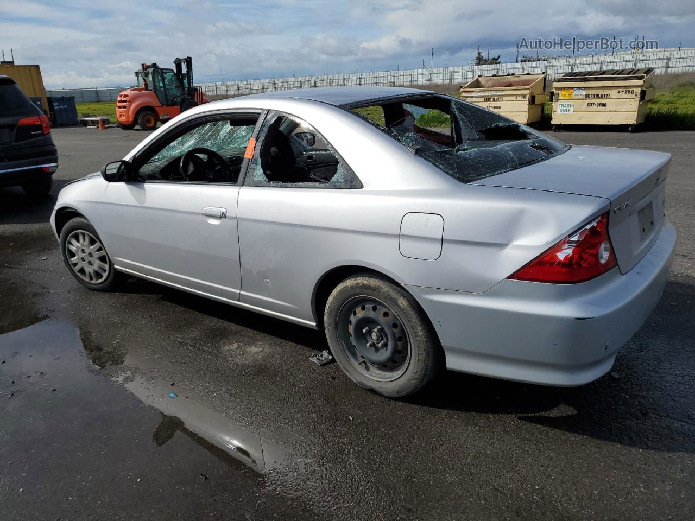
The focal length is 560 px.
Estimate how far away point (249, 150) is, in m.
3.471
